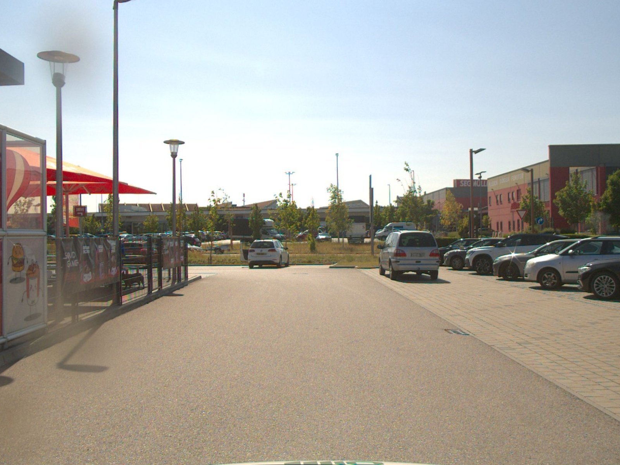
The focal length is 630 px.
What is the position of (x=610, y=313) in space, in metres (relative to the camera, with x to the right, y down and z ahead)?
(5.96, 1.54, 12.54)

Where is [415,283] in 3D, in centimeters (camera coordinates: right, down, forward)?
(353, 161, 2097)

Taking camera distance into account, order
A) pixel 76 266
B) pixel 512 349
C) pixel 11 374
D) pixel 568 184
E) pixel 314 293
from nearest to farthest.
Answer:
pixel 11 374 → pixel 512 349 → pixel 76 266 → pixel 314 293 → pixel 568 184

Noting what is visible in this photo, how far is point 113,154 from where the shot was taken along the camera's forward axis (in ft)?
40.1

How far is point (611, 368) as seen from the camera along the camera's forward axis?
756cm

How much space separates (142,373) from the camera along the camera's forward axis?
21.7 ft

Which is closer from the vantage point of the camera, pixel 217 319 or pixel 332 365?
pixel 332 365

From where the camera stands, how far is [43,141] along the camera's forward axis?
27.2 ft

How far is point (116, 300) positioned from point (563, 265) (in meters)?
12.8

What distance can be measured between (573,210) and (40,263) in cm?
6958

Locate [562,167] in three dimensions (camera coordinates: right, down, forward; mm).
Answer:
(31669, -7750, 78814)

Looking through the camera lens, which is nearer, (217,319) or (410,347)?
(410,347)

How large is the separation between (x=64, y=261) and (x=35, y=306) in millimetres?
1032

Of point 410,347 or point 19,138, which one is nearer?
point 19,138

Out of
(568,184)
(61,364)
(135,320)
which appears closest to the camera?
(61,364)

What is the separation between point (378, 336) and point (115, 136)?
6530 millimetres

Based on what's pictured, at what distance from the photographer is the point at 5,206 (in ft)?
23.8

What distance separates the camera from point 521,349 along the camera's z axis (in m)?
8.85

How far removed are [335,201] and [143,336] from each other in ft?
204

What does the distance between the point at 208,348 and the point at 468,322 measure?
212 inches

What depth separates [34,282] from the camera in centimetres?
804

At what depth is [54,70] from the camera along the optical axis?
9.86 meters

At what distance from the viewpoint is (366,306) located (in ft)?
44.7
